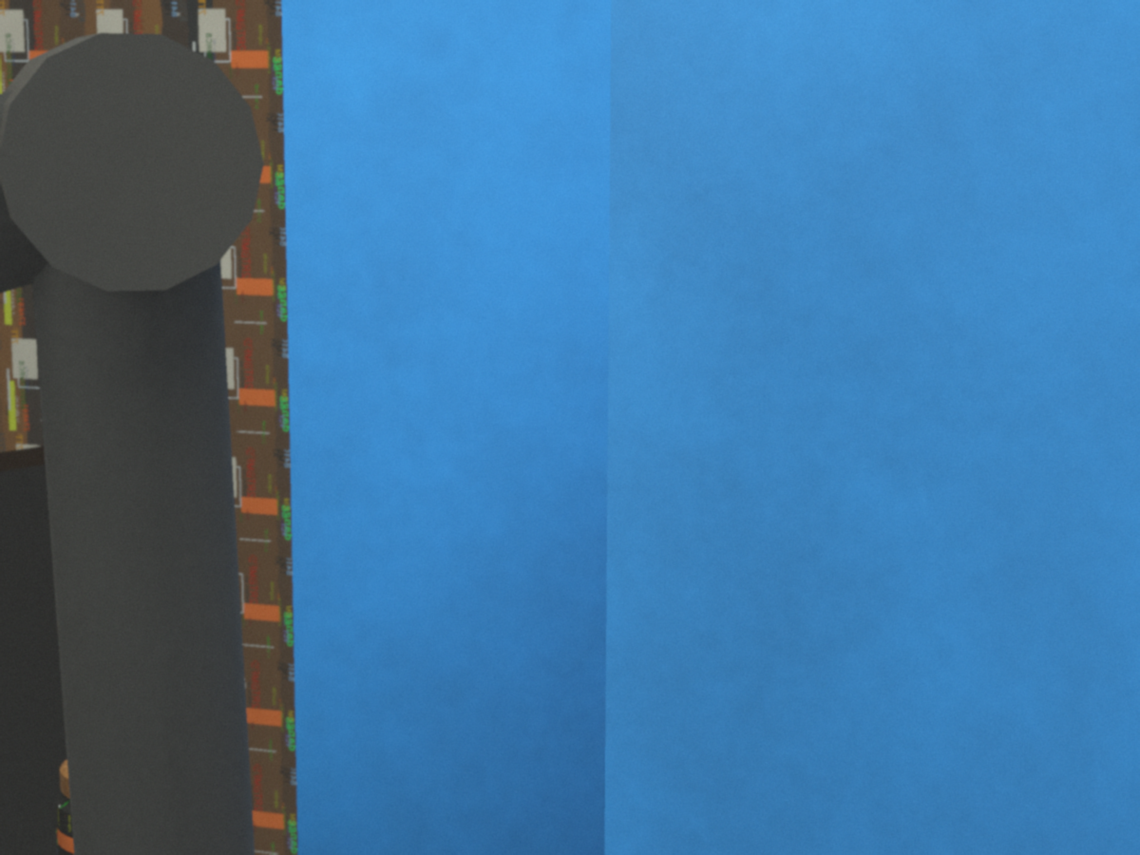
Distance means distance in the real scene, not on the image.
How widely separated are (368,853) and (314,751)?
0.066 m

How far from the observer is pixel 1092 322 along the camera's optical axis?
2.029 ft

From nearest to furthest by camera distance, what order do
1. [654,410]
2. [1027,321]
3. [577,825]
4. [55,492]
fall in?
[55,492] < [1027,321] < [654,410] < [577,825]

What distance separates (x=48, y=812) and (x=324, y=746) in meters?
1.929

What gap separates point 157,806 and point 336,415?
619 millimetres

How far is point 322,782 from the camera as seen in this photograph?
3.818 ft

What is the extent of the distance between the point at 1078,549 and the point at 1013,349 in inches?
2.57

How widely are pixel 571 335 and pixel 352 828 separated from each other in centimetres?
31.6

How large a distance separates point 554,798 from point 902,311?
21.70 inches

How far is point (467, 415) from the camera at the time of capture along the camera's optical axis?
3.628ft

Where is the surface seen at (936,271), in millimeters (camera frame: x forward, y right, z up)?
(641, 115, 49)

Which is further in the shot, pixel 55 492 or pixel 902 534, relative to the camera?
pixel 902 534

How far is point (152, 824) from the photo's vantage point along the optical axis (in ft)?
1.693

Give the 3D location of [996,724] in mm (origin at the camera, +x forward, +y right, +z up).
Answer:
(653, 137, -95)

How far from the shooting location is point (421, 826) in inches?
45.39

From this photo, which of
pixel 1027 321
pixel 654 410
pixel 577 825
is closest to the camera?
pixel 1027 321

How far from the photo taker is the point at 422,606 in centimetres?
113.1

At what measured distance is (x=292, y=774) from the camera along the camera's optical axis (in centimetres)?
359.5

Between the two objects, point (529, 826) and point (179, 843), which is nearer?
point (179, 843)

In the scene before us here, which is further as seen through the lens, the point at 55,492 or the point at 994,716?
the point at 994,716

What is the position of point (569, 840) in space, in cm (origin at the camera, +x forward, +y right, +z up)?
(113.2, 0.0, -23.0)

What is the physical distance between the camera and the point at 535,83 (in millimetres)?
1067

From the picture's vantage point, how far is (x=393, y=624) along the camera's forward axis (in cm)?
113.7
